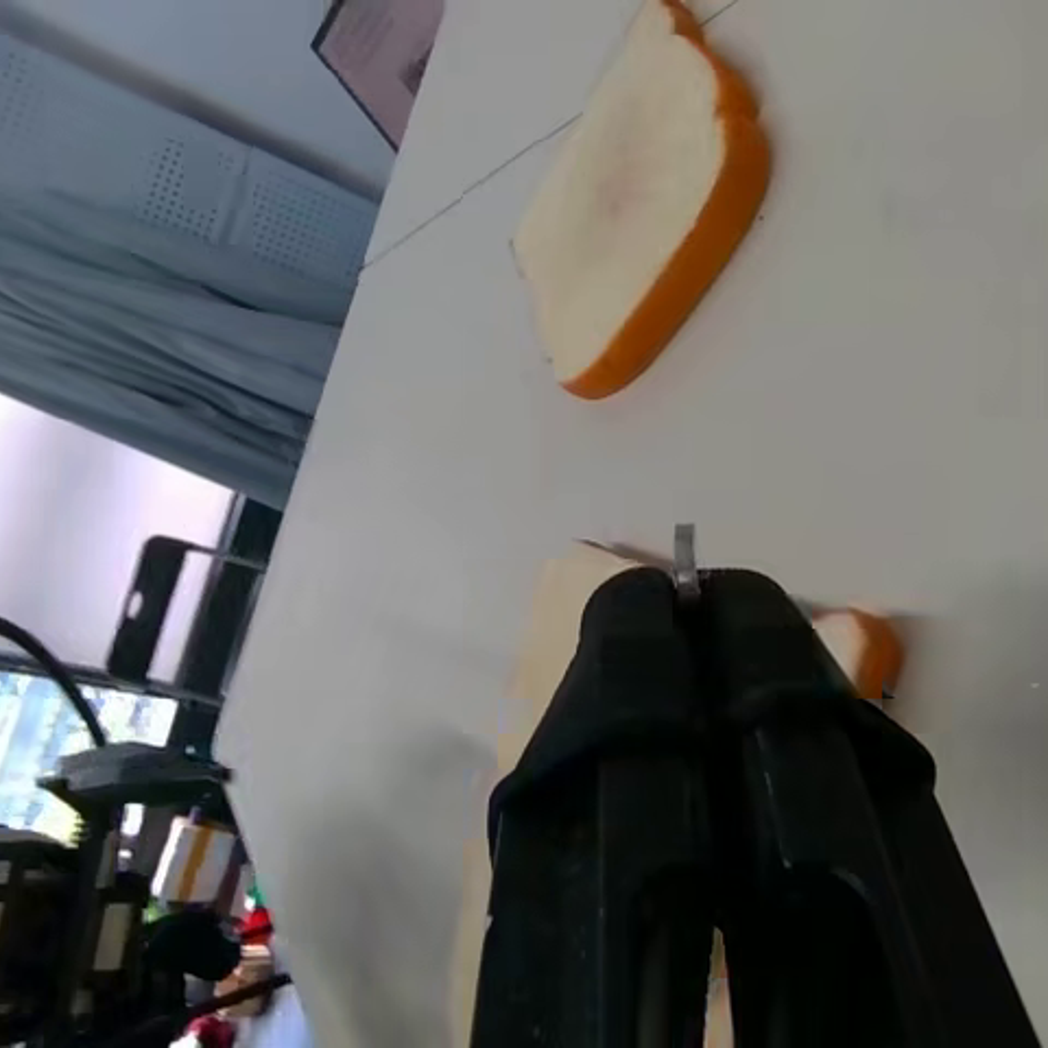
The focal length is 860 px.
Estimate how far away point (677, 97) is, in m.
0.265
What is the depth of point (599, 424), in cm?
28.5
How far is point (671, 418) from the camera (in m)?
0.249
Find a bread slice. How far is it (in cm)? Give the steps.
Position in the image: (649, 197)
Edges: (554, 370), (723, 64)
Apparent size = √((723 - 554)² + (370 - 64)²) = 350 px
Actual size ≈ 10.5 cm
Distance from the camera = focal length × actual size / apparent size = 860 × 10.5 / 350 = 25.8 cm
